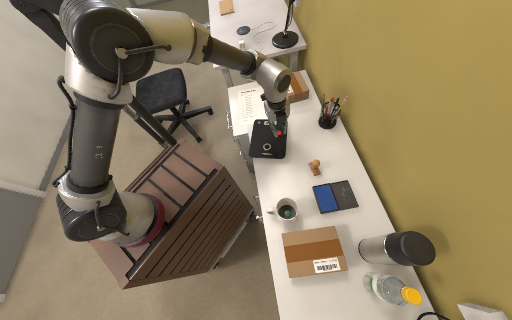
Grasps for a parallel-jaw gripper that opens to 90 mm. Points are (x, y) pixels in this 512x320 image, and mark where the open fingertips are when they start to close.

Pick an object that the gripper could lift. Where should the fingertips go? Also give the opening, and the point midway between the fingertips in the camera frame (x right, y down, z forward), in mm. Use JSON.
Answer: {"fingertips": [[405, 281], [406, 307]], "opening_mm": 52, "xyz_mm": [343, 308, 426]}

